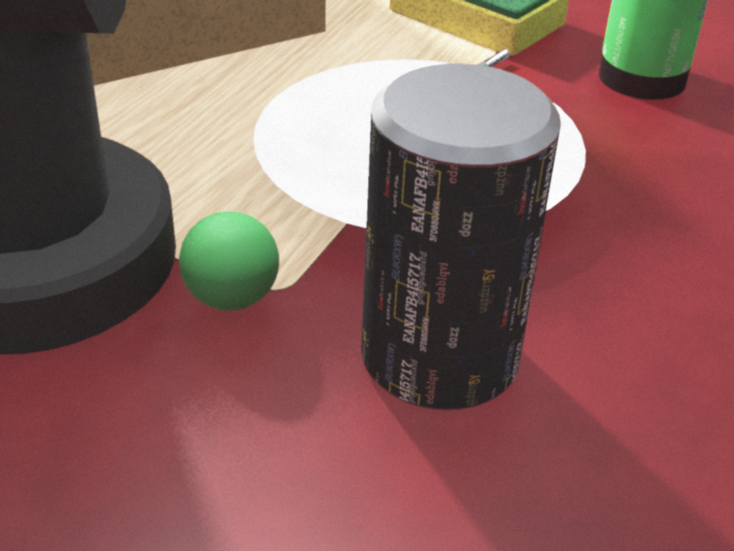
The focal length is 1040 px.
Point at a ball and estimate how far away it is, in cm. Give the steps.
Pixel: (228, 261)
Endpoints: (179, 261), (279, 261)
Span in pixels = 279 - 179 = 100 px
Physical span ≈ 4.2 cm
Depth = focal length × physical span / span in pixels = 1040 × 4.2 / 100 = 43.7 cm
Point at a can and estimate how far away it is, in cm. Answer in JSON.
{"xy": [453, 230], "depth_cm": 35.2}
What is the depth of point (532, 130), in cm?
34.5
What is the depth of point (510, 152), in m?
0.34
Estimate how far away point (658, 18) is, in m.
0.58
